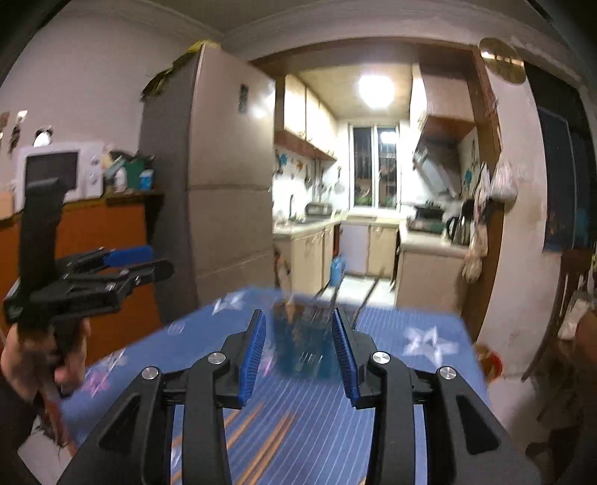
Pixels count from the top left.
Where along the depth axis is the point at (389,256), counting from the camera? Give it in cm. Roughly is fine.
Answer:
Roughly 276 cm from the viewpoint.
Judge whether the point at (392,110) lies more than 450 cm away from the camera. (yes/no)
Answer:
no
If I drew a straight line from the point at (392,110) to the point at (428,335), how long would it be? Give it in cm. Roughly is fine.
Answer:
I'd say 303 cm.
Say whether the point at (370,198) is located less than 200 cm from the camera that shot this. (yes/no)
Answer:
no
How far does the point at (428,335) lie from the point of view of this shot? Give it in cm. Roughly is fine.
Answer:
About 50 cm from the camera.
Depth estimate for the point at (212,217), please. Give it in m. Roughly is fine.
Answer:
Maybe 0.91 m.
